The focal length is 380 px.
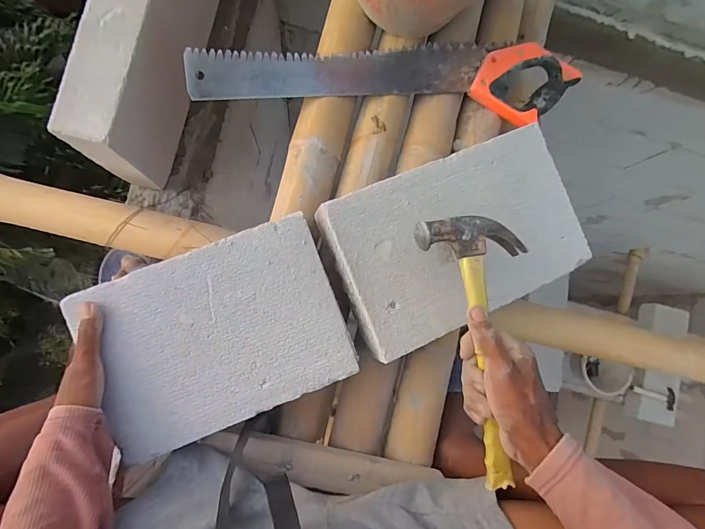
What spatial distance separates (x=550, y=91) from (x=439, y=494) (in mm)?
571

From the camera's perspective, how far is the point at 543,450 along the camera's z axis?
32.9cm

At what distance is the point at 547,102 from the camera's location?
1.877 ft

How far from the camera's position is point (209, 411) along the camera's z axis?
410mm

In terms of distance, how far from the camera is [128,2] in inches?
19.07

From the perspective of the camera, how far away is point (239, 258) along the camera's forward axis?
42.5 cm

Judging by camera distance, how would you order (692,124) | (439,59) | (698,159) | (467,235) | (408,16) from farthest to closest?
1. (698,159)
2. (692,124)
3. (439,59)
4. (408,16)
5. (467,235)

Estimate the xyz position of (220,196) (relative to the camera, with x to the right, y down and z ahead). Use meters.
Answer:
(-0.248, -0.126, 0.711)

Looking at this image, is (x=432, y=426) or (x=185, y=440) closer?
(x=185, y=440)

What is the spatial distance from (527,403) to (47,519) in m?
0.421

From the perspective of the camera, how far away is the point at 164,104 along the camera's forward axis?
1.937 feet

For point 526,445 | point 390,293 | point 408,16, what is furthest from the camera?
point 408,16

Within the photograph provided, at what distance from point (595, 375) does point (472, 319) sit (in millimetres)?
1836

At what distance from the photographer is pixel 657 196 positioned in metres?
1.559

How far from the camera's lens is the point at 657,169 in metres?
1.402

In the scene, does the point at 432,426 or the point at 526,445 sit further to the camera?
the point at 432,426

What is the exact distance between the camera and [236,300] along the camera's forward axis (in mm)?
422

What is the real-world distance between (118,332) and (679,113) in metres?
1.379

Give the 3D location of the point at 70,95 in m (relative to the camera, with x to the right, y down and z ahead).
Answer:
(-0.347, -0.207, 0.464)

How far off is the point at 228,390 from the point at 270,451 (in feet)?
0.374

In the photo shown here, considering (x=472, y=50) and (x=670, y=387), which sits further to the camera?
(x=670, y=387)

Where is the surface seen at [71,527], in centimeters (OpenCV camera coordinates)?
(-24.0, 22.4, 31.2)

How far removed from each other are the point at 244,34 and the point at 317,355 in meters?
0.723
